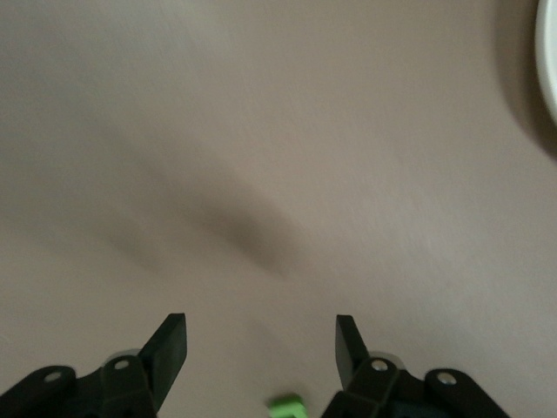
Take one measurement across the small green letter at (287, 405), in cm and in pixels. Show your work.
Real size ≈ 2.7 cm
Edge pixels: (267, 405), (304, 405)
Size in pixels = 304 − 267 = 37 px
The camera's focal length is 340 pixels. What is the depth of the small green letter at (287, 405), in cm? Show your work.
Depth = focal length × real size / size in pixels = 340 × 2.7 / 37 = 24.8 cm
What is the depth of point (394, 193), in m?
0.210
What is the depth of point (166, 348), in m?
0.130
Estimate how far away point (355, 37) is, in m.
0.191
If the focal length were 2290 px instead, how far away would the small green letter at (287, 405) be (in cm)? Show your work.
Depth = focal length × real size / size in pixels = 2290 × 2.7 / 37 = 167.1 cm
